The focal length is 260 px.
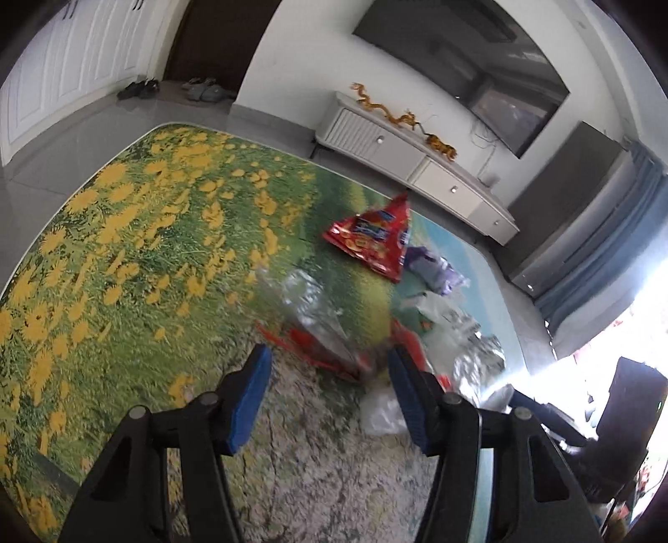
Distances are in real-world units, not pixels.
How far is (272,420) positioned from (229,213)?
16.3cm

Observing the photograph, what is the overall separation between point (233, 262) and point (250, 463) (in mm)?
131

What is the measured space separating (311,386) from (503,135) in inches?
83.47

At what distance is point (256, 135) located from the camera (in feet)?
4.265

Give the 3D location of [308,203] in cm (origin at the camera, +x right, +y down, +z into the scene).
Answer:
(-2.3, -8.0, 25.6)

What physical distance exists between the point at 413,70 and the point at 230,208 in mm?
1659

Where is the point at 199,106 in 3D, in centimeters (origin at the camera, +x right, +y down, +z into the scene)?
(-90.1, -120.4, 128.9)

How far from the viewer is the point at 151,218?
159 millimetres

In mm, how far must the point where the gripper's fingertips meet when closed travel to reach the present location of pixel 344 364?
24

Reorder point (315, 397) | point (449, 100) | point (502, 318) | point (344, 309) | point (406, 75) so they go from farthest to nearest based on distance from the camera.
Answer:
point (449, 100)
point (406, 75)
point (502, 318)
point (344, 309)
point (315, 397)

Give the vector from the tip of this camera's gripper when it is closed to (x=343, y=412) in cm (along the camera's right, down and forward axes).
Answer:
(0.8, 4.6, 1.4)

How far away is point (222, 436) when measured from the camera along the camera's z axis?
63 mm

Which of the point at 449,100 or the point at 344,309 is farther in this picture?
the point at 449,100

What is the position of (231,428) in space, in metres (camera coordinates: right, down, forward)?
(-0.031, 0.047, 0.067)

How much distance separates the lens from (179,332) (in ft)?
0.418

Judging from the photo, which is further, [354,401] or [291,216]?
[291,216]

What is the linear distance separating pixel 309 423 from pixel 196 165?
250mm

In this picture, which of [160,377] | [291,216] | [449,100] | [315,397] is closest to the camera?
[160,377]

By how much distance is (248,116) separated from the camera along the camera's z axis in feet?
4.541

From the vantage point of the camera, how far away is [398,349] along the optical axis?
111 millimetres

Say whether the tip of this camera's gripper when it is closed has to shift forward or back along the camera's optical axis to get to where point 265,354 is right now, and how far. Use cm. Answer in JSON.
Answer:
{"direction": "back", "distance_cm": 2.1}

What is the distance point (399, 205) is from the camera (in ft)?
0.685

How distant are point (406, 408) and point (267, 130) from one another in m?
1.723

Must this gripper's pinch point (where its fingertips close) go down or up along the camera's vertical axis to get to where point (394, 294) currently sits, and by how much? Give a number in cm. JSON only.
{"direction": "up", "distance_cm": 2.2}

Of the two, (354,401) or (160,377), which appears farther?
(354,401)

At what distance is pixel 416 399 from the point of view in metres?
0.081

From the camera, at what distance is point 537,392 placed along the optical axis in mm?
1124
